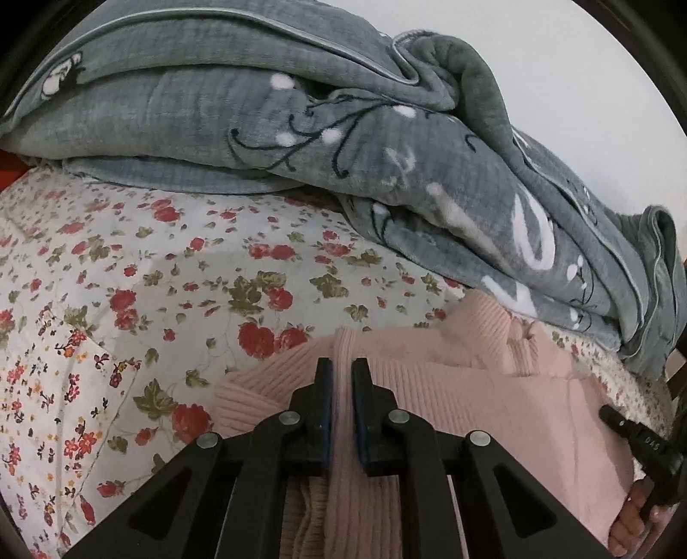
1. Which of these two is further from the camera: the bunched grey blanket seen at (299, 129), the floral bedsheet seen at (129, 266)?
bunched grey blanket
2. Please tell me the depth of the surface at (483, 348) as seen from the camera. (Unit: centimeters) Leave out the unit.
16.6
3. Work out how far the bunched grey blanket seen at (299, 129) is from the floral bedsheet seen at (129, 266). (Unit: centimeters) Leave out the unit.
15.9
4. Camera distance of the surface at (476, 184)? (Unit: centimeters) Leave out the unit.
17.9
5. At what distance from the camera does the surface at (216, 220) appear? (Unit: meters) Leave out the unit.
0.199
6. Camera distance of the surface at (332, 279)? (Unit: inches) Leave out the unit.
7.6
